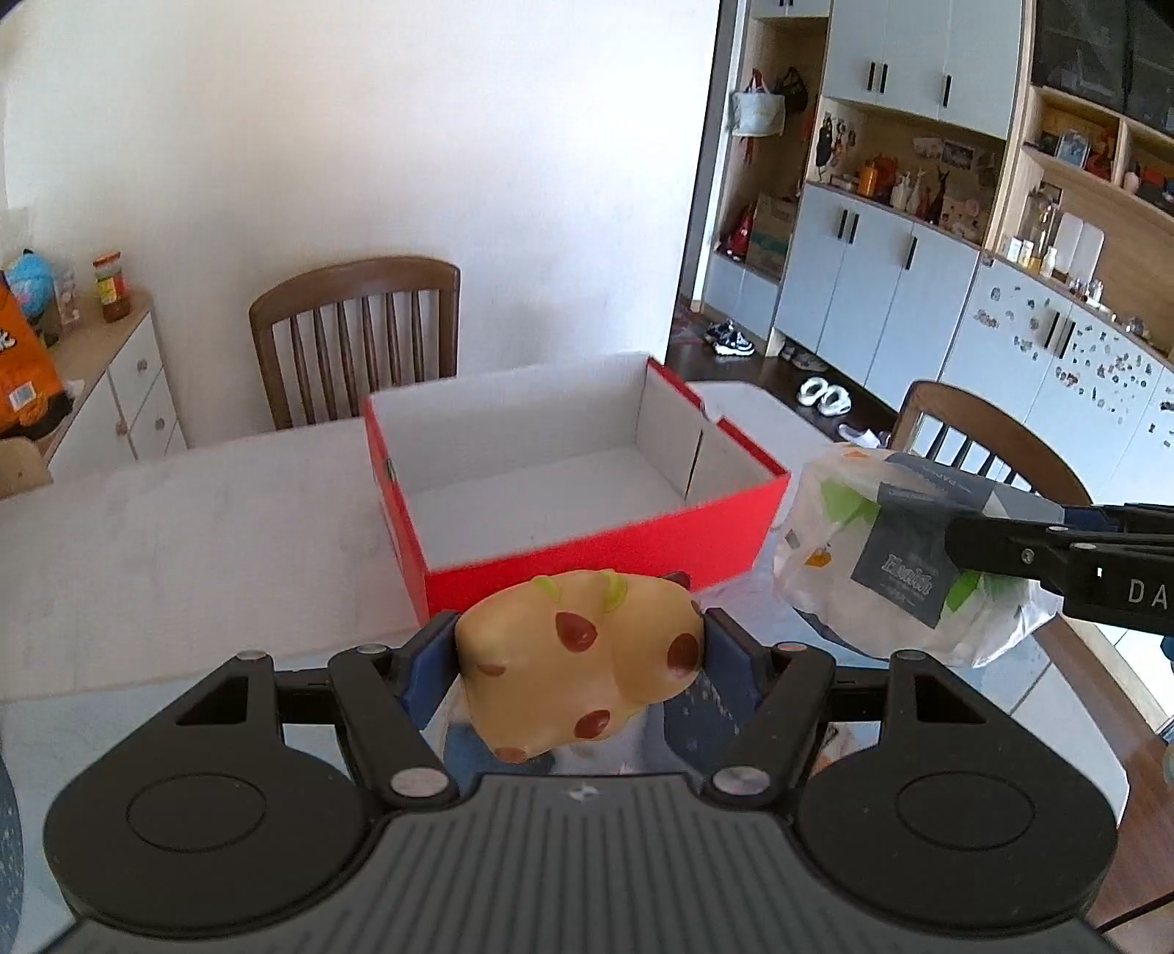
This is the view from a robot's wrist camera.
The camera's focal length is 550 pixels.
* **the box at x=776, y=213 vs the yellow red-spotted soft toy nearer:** the yellow red-spotted soft toy
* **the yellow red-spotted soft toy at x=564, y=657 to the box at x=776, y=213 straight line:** 9.4 feet
